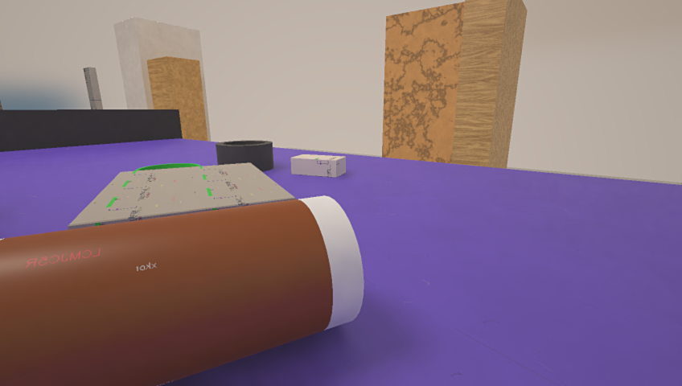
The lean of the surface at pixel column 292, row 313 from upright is 4 deg.
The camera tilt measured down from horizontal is 15 deg.
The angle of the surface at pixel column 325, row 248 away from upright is 37 deg.
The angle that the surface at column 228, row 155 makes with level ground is 90 deg.
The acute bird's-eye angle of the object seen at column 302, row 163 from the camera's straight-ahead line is 69 deg.
